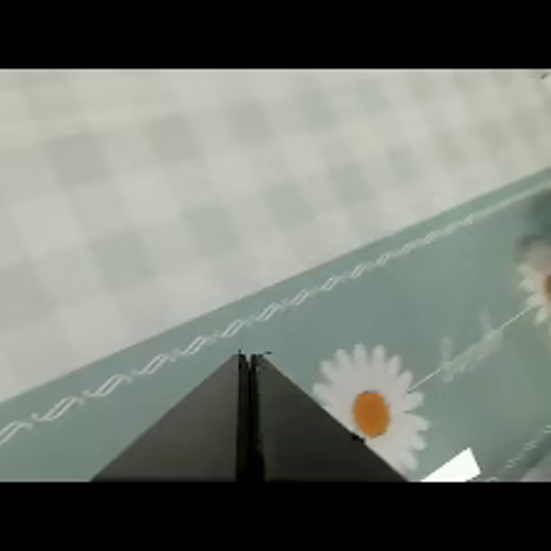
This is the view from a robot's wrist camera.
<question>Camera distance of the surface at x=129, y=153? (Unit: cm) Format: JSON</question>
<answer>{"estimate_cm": 44.2}</answer>
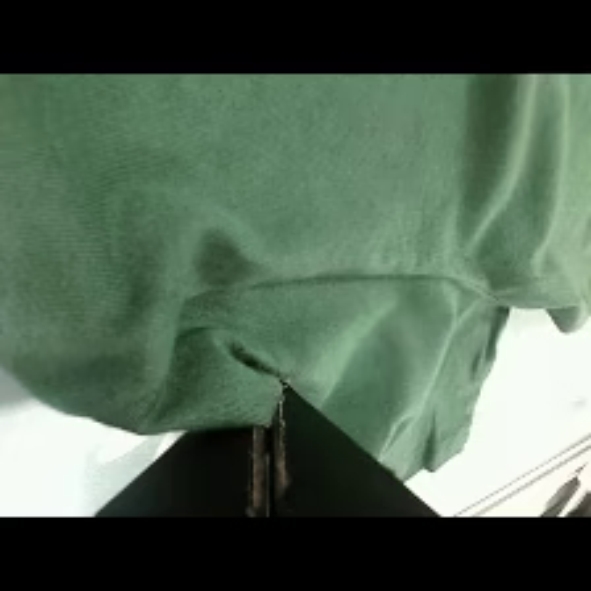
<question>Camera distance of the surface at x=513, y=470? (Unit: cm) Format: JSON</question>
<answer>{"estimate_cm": 44.7}</answer>
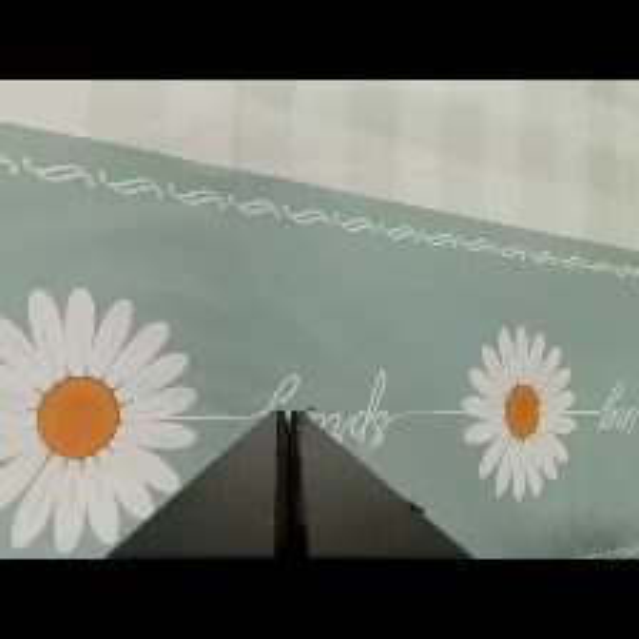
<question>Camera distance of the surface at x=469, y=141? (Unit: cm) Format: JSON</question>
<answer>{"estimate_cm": 47.0}</answer>
